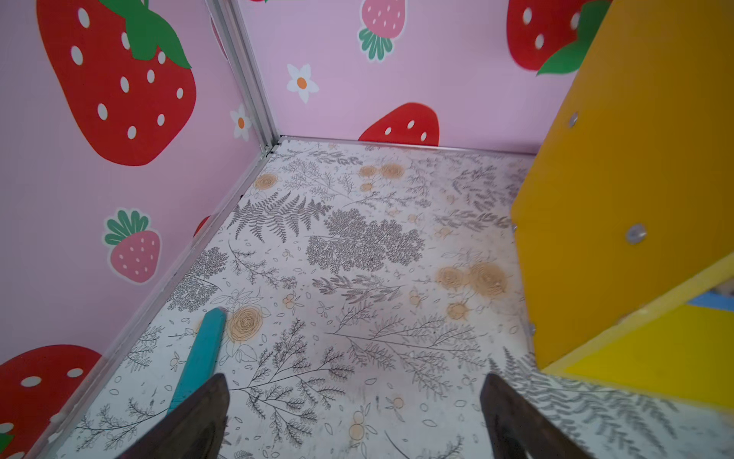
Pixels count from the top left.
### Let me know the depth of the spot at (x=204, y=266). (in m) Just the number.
0.34

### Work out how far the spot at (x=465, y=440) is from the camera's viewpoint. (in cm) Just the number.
21

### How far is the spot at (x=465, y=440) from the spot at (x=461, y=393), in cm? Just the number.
3

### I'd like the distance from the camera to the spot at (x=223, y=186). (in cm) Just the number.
47

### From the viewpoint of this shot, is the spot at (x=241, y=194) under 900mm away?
yep

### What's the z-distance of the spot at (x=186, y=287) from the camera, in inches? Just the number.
13

